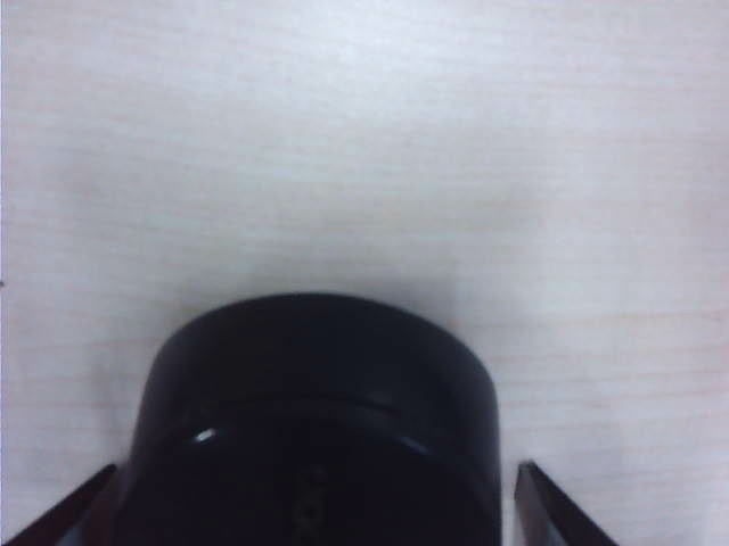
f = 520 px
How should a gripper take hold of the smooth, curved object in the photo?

Gently, from both sides

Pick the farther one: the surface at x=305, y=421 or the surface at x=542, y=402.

It would be the surface at x=542, y=402.

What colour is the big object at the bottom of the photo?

It is black.

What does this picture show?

A glossy object with a rounded top edge is at the bottom of the view, on a surface with a wood-like grain, with the tips of a gripper on either side of it.

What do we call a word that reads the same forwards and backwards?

It is called a palindrome.

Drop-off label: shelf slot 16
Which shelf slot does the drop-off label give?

The label gives shelf slot 16.

